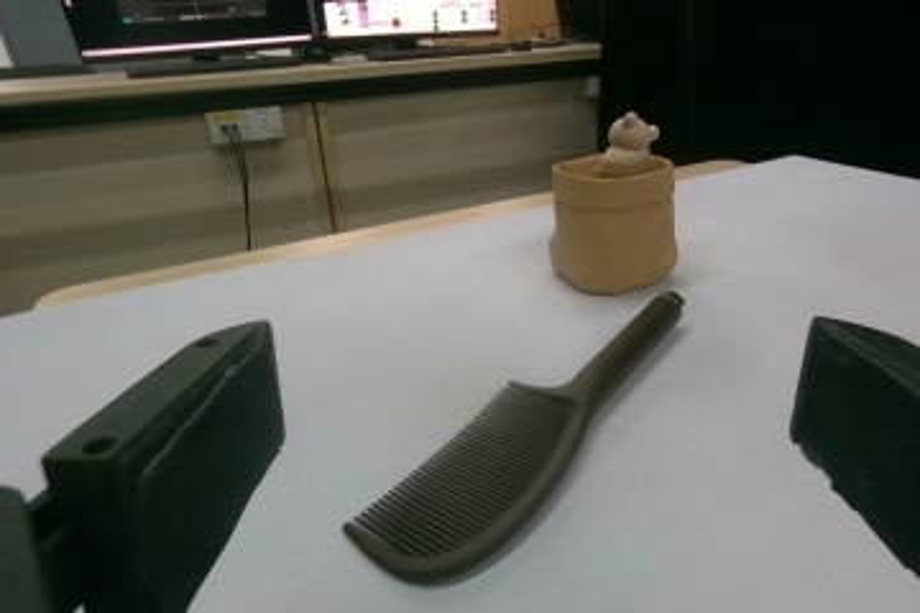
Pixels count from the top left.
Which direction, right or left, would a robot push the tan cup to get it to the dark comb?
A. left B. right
A.
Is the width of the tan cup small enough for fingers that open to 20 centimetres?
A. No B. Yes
B.
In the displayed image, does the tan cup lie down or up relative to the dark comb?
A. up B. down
A.
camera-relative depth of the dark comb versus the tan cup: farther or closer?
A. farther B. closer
B.
